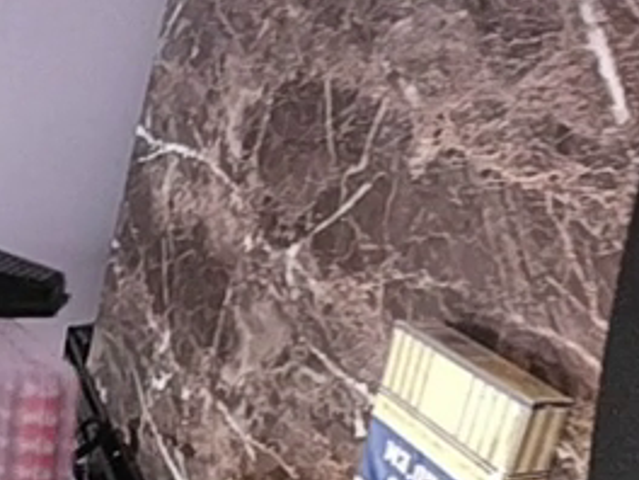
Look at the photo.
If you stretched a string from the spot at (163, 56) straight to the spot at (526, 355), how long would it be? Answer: 14 in
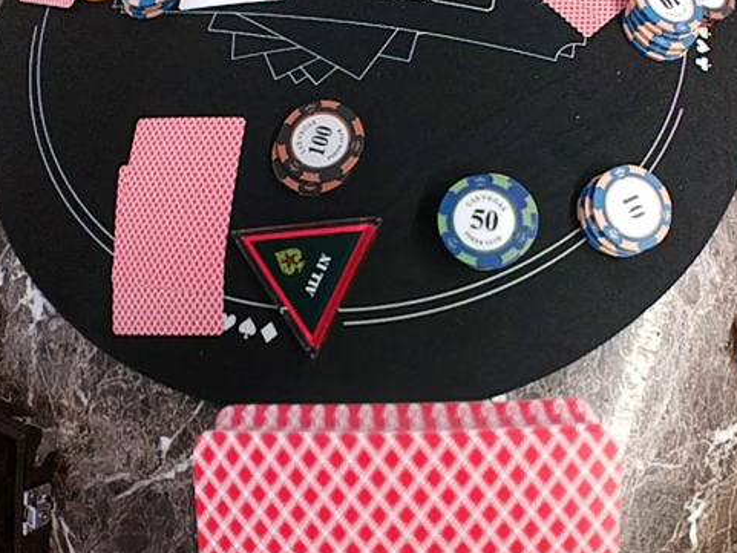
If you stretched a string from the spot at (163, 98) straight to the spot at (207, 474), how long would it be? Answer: 9 in
